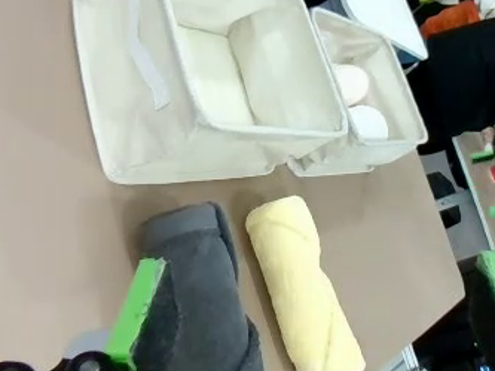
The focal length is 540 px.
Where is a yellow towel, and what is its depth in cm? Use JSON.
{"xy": [323, 347], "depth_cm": 56.2}
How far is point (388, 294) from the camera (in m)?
0.853
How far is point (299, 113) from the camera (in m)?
0.689
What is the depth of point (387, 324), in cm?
81.0
